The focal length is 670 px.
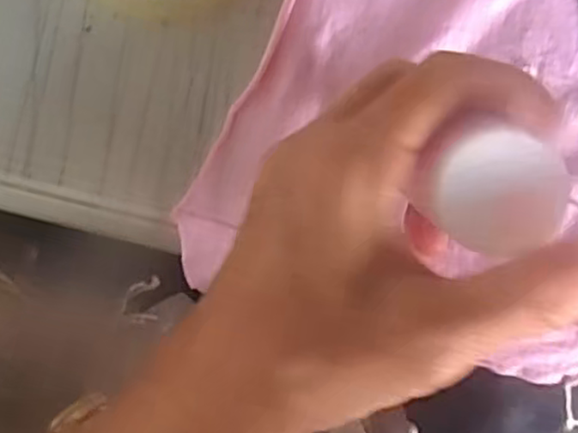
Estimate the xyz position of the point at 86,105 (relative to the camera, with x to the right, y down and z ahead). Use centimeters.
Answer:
(-8.0, -4.4, 25.8)

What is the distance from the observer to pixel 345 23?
279mm

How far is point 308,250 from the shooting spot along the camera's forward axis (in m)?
0.17

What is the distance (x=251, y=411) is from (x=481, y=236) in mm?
75

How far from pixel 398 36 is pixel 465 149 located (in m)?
0.12

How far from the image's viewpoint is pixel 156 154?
259 mm

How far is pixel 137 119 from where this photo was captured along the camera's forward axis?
260 mm

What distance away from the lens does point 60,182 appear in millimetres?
253

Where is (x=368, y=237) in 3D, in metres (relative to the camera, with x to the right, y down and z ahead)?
(0.019, 0.005, 0.173)

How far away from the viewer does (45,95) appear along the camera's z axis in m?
0.26

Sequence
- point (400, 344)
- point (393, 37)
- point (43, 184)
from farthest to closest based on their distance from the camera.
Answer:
point (393, 37) > point (43, 184) > point (400, 344)

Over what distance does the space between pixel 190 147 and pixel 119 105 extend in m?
0.03

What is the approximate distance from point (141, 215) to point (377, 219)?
11.6 cm

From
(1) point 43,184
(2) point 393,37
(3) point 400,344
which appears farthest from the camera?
(2) point 393,37

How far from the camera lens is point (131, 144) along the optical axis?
0.846ft

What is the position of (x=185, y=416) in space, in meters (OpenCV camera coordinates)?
(-0.027, 0.052, 0.179)

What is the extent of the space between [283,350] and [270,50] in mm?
139

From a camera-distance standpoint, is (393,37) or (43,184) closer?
(43,184)

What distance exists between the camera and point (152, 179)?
258mm

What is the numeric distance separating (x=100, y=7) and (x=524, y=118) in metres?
0.17

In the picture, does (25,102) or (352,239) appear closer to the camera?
(352,239)

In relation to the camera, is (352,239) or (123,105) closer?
(352,239)

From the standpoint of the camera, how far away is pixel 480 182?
0.18 metres
